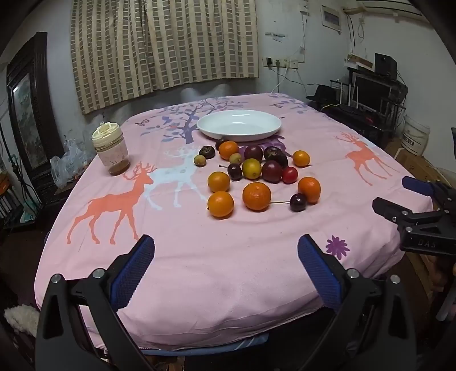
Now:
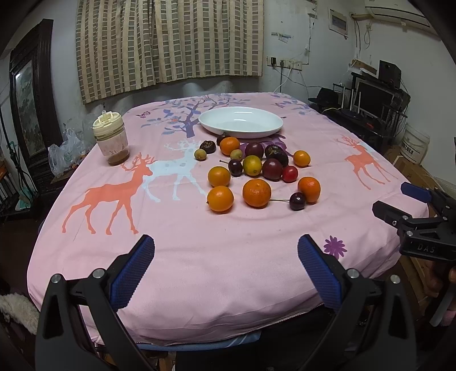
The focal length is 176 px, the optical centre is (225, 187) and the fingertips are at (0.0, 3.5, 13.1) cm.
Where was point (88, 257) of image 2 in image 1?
[93, 265]
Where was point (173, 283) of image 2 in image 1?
[177, 289]
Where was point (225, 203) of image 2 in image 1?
[225, 208]
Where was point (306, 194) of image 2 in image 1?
[307, 194]
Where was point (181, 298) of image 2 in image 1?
[185, 303]
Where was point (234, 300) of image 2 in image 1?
[237, 304]
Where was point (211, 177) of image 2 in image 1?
[210, 183]
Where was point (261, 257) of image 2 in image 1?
[263, 261]
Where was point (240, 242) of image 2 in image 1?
[242, 246]
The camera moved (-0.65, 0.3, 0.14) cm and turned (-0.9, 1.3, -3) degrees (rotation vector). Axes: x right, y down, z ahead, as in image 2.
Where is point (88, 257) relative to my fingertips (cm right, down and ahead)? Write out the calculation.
Same point in image 1: (93, 265)
Lens distortion: too large to triangulate
Depth ≈ 18.5 cm
Right of the camera ≈ -20.3 cm
Down from the camera ≈ 10.2 cm
From the fingertips = (right, down, depth) - fingertips = (-20.3, 10.2, 18.5) - (0.0, 3.5, 13.1) = (-20.3, 6.7, 5.4) cm
Between the fingers? no
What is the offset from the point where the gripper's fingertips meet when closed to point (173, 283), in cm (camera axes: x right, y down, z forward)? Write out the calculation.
Same point in image 1: (177, 289)
Lens distortion: too large to triangulate
Depth ≈ 16.7 cm
Right of the camera ≈ -5.8 cm
Down from the camera ≈ 10.6 cm
From the fingertips = (right, down, depth) - fingertips = (-5.8, 10.6, 16.7) - (0.0, 3.5, 13.1) = (-5.8, 7.1, 3.6) cm
Between the fingers? no
